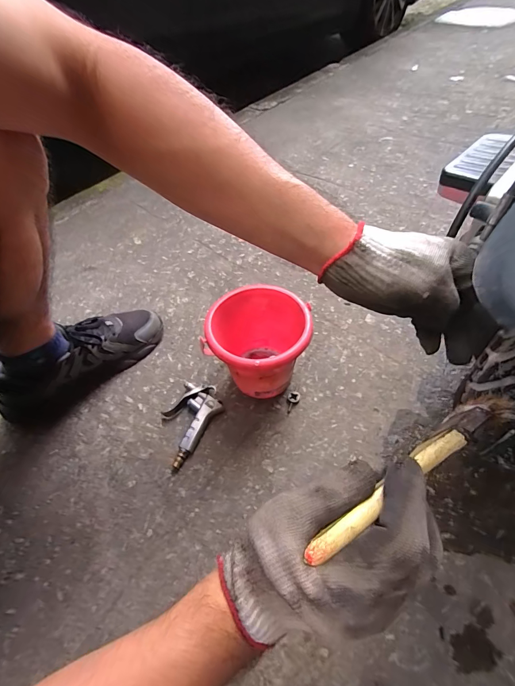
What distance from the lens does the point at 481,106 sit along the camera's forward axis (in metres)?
1.265

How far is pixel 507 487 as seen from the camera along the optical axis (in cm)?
44.9

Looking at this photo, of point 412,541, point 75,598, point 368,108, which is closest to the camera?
point 412,541

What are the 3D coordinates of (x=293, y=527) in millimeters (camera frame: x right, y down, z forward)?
(21, 104, 195)

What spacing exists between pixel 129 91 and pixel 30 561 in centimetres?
53.9

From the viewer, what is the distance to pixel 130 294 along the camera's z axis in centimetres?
74.6

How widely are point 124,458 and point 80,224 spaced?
734mm

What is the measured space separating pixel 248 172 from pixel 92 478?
0.467 metres

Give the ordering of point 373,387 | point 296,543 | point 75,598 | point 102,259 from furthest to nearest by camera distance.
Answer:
point 102,259
point 373,387
point 75,598
point 296,543

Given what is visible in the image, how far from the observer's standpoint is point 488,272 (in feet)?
0.568

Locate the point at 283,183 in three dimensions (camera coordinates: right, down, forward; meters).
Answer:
(0.020, -0.124, 0.263)

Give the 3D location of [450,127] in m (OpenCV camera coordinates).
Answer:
(0.677, -0.759, 1.184)

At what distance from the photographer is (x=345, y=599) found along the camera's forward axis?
0.567ft

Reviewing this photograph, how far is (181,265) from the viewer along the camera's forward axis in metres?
0.788

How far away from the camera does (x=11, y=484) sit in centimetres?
50.7

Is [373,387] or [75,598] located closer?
[75,598]

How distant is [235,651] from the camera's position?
0.669 ft

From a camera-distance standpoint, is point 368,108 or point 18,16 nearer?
point 18,16

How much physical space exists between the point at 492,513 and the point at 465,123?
1316 mm

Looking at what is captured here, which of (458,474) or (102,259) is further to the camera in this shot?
(102,259)

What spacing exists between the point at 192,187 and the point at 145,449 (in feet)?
1.287

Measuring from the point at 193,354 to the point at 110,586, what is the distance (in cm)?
34.4

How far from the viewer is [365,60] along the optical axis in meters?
1.695
